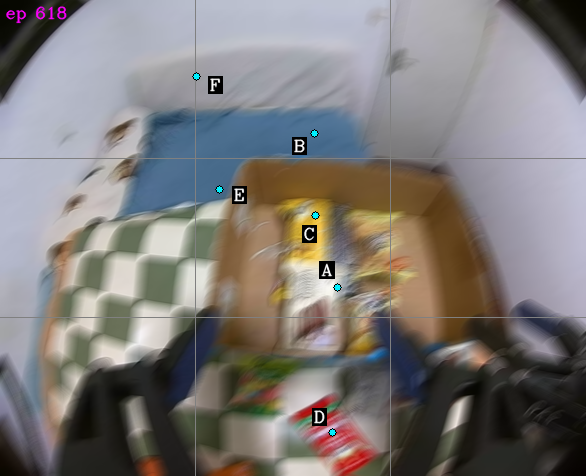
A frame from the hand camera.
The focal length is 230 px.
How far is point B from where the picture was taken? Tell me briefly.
Depth: 111.5 centimetres.
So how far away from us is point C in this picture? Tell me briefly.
Close to 32.7 centimetres.
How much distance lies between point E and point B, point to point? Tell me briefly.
Close to 60.9 centimetres.
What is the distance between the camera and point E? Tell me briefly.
The camera is 88.4 centimetres from point E.
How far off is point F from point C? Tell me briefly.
It's about 140.9 centimetres.
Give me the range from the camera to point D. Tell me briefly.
It's roughly 22.5 centimetres from the lens.
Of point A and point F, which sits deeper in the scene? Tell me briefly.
Probably point F.
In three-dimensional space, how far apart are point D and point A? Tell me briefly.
Roughly 20.4 centimetres in a straight line.
